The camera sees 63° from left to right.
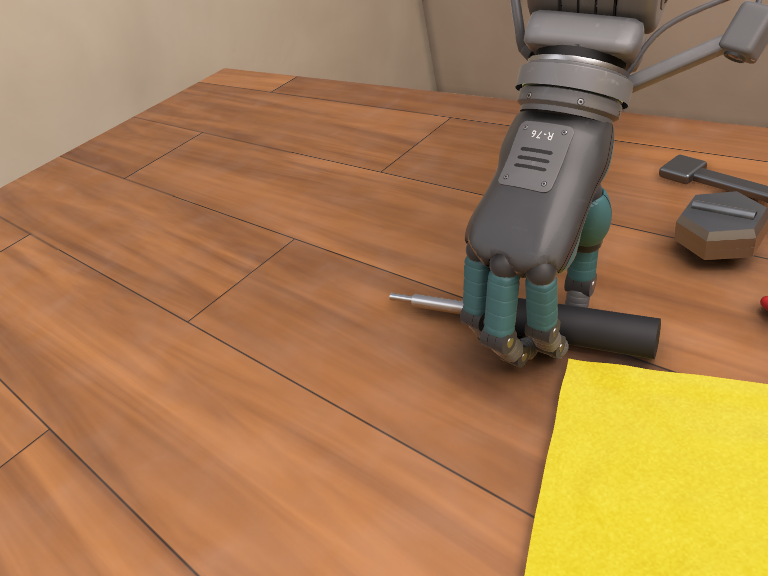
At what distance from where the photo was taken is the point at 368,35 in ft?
7.438

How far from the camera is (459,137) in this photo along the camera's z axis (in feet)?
2.248

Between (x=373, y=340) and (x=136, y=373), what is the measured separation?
193 mm

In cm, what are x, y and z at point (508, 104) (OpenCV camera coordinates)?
(14.5, -21.3, 72.3)

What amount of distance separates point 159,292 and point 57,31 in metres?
1.260

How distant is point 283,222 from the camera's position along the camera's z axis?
62.5 cm

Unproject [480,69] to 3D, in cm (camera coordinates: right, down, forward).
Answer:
(37.9, -85.8, 244.2)

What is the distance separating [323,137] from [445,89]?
1.993m

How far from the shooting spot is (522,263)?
13.33 inches

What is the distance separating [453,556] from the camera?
12.72 inches

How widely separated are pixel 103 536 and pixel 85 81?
1.501 metres

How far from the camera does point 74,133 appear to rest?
159.8 cm

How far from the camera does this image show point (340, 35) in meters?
2.168

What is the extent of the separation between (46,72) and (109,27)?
0.661 feet

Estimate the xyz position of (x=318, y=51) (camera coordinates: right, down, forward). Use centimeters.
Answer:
(-22.3, -80.4, 211.6)

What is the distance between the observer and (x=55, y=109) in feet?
5.081

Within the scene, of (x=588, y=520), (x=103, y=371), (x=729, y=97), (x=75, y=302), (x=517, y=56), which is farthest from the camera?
(x=517, y=56)

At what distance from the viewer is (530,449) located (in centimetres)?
36.2

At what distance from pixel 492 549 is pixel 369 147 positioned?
0.498 metres

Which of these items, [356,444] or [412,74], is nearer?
[356,444]

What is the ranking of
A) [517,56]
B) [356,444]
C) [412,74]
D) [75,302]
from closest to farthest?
1. [356,444]
2. [75,302]
3. [517,56]
4. [412,74]

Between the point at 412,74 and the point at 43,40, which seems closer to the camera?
the point at 43,40

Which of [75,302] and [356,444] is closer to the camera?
[356,444]
